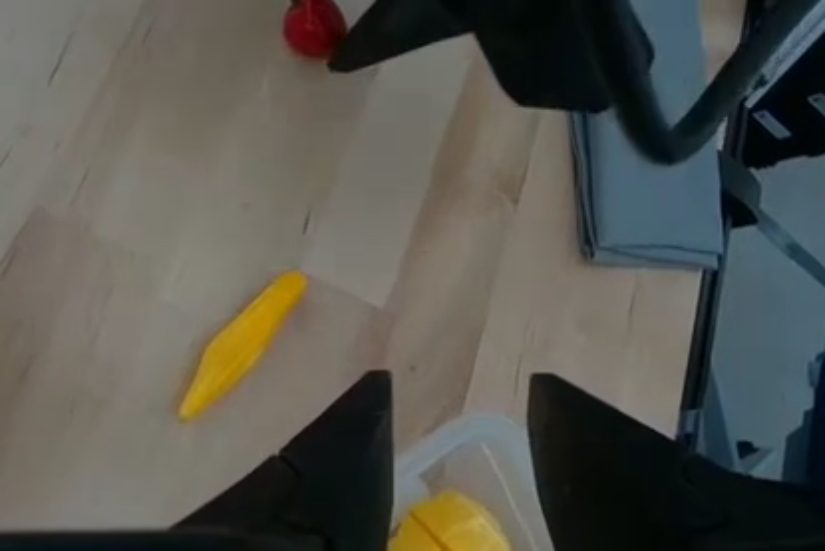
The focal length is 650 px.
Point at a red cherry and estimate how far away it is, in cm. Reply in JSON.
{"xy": [315, 28], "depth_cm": 25.3}
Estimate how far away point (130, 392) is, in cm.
21.7
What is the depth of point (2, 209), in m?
0.203
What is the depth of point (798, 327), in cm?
208.7
